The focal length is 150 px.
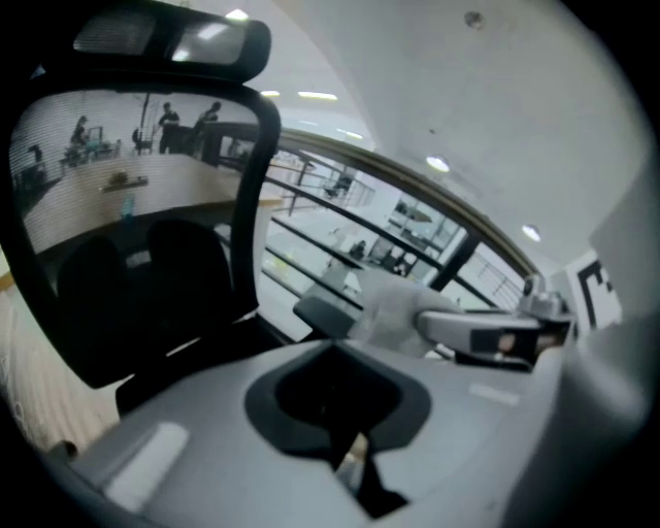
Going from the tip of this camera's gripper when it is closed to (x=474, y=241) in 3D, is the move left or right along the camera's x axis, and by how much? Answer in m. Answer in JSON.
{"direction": "right", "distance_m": 0.498}

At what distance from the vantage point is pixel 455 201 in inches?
15.66

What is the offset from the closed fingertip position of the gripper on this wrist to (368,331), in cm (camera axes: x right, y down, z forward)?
(3.3, 1.8, 4.5)

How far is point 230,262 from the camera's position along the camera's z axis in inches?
11.39

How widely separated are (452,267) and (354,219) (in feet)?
1.348

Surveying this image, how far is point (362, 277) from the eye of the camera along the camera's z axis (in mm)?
179

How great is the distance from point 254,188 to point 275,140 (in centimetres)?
10.7

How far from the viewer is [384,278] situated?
0.162m

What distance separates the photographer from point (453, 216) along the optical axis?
1.388 ft

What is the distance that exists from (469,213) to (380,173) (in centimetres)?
32.5

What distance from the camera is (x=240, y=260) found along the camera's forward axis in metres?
0.300

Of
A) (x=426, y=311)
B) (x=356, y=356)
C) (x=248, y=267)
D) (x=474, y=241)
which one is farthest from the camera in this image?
(x=474, y=241)

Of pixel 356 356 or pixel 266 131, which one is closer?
pixel 356 356

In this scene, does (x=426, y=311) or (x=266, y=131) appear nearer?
(x=426, y=311)

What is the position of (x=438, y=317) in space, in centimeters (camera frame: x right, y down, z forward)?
(9.5, 4.6, 11.6)

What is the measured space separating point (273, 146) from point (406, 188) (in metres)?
0.414

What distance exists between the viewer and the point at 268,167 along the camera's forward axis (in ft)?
0.894

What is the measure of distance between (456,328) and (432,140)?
4501mm

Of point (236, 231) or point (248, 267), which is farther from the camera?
point (248, 267)

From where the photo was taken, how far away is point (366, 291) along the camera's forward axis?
0.539 ft

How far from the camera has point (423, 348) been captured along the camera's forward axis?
130 mm

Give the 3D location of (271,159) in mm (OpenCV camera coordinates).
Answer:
(-117, -212, 267)

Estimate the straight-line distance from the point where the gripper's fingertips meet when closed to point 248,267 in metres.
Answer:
0.285

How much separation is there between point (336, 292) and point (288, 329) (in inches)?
15.21

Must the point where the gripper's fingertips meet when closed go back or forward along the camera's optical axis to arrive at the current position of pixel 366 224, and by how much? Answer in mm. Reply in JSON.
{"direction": "forward", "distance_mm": 443}

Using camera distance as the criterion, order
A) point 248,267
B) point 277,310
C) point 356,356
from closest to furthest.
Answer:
1. point 356,356
2. point 248,267
3. point 277,310

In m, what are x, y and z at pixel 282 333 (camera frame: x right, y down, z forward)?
(-0.270, 0.391, 0.813)
